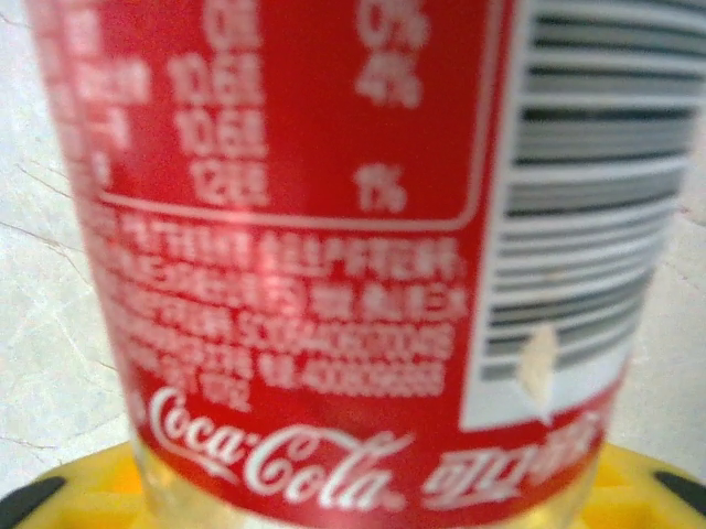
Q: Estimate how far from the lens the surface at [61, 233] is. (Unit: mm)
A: I'd say 108mm.
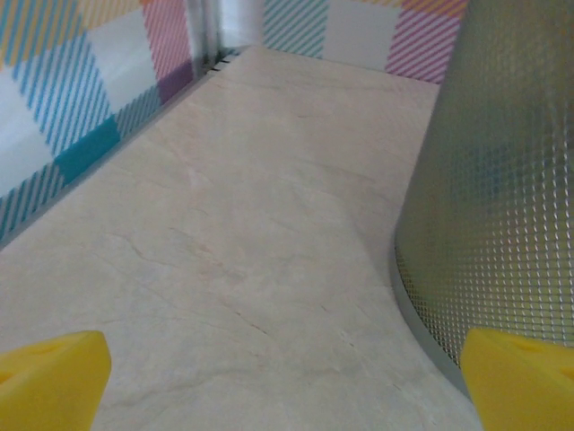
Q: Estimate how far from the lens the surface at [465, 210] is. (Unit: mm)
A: I'd say 155mm.
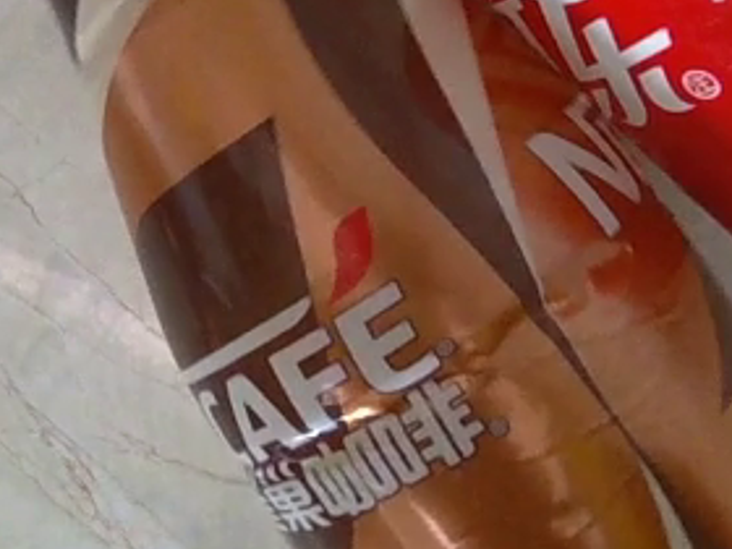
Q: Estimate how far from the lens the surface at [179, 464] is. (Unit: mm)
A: I'd say 170mm.
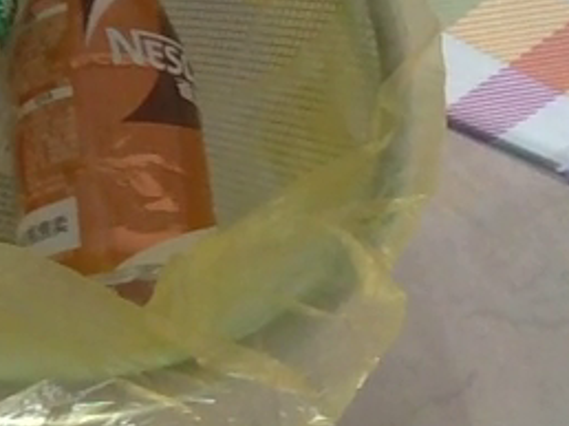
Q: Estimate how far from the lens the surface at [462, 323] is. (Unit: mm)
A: I'd say 709mm.
